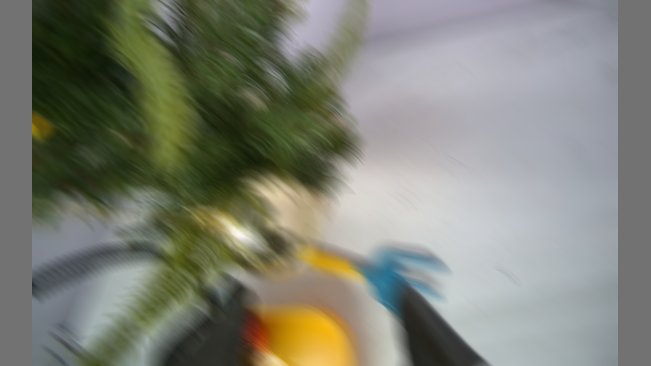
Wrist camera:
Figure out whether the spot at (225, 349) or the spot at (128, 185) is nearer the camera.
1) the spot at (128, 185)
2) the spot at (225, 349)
2) the spot at (225, 349)
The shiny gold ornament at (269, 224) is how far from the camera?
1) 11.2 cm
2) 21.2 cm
1) 11.2 cm
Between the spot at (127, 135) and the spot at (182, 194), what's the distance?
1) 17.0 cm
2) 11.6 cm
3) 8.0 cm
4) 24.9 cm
3) 8.0 cm
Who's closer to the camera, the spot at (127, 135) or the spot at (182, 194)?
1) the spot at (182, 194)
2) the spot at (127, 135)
2) the spot at (127, 135)
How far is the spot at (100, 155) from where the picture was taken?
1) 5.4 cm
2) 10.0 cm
2) 10.0 cm
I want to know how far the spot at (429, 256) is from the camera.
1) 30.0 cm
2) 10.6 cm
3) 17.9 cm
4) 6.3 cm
1) 30.0 cm
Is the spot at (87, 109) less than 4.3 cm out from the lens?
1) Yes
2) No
2) No
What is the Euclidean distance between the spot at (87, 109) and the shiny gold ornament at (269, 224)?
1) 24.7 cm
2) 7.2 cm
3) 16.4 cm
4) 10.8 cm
4) 10.8 cm
